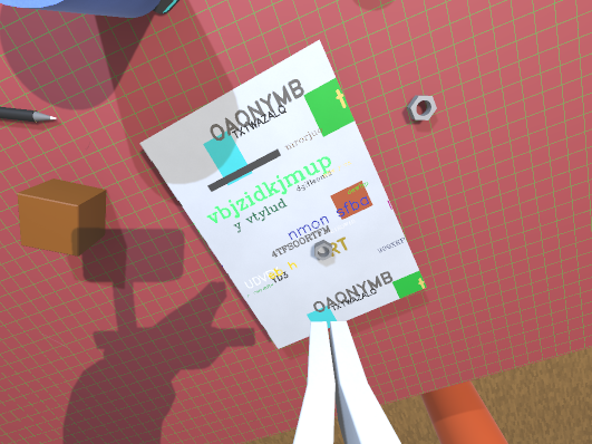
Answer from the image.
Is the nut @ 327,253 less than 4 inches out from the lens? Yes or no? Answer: No
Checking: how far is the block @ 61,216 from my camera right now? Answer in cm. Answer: It's roughly 23.8 centimetres from the lens.
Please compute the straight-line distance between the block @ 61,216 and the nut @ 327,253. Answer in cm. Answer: Close to 18.9 centimetres.
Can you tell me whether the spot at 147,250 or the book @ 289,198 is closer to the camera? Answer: The book @ 289,198 is in front.
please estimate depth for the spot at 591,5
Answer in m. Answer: Roughly 0.230 metres.
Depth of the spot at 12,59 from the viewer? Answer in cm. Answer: The camera is 23.8 centimetres from the spot at 12,59.
